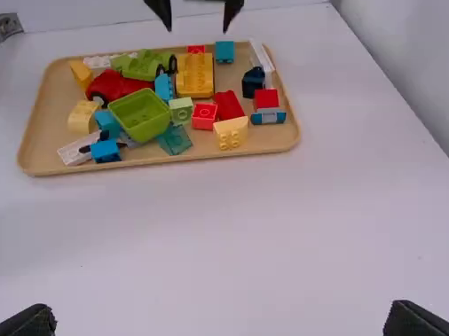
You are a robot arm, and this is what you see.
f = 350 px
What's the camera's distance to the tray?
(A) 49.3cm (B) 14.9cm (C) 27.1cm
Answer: (A) 49.3cm
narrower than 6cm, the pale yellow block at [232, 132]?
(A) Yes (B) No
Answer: (A) Yes
